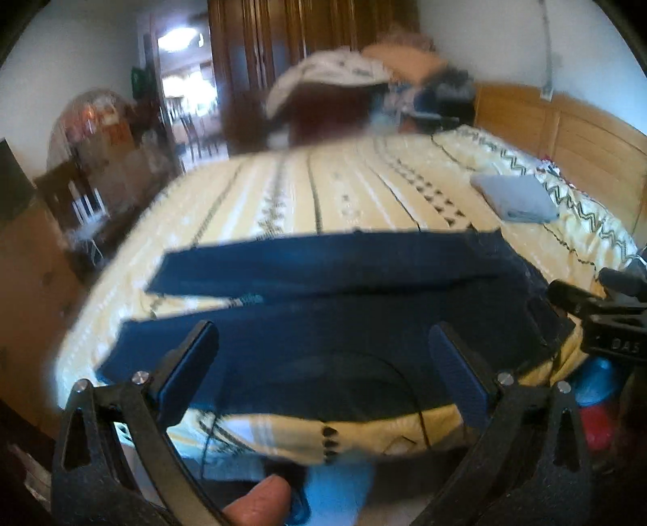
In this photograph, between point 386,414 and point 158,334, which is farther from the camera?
point 158,334

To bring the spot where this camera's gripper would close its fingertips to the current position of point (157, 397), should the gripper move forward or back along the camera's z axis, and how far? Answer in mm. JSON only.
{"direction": "back", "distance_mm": 70}

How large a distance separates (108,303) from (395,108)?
5.922ft

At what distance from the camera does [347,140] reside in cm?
147.6

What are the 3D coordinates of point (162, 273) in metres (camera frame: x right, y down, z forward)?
(-0.356, 0.035, 0.481)

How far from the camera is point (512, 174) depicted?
28.44 inches

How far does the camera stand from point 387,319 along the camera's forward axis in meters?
0.361

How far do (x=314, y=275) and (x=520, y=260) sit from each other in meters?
0.453

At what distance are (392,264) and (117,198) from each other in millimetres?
1666

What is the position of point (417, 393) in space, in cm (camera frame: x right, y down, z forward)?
(12.3, 17.1, 26.3)

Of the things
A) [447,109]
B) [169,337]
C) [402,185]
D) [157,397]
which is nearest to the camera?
[157,397]

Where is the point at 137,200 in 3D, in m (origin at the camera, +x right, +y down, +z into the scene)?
(-1.293, -0.410, 1.387)

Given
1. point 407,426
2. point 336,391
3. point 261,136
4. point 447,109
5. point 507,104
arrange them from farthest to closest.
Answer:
point 261,136 > point 447,109 > point 507,104 > point 336,391 > point 407,426

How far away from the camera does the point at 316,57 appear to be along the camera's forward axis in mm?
1357

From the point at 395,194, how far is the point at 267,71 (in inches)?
66.05

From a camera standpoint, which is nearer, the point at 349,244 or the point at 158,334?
the point at 158,334

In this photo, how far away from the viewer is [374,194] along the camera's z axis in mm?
739

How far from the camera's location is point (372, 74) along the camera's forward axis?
52.62 inches

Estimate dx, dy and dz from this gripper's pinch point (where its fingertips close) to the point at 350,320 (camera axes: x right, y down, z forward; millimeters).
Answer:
(46, 60, 238)

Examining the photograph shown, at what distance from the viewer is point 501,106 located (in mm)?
1010

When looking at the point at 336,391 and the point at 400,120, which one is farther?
the point at 400,120

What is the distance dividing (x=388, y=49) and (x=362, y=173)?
53.38 inches

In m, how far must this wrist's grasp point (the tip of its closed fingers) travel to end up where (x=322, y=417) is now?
0.205

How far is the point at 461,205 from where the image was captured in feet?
2.160

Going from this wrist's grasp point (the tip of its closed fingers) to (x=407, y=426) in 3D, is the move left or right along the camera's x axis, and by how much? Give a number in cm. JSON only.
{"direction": "right", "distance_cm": 10.5}

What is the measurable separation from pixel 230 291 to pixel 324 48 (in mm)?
2077

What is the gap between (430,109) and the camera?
1278 millimetres
